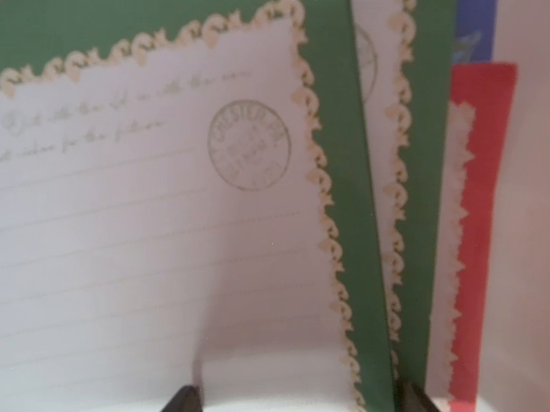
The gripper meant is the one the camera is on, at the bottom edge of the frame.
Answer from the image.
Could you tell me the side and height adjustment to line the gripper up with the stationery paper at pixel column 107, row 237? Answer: left by 5.1cm, up by 4.4cm
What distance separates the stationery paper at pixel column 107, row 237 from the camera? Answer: around 8.7cm
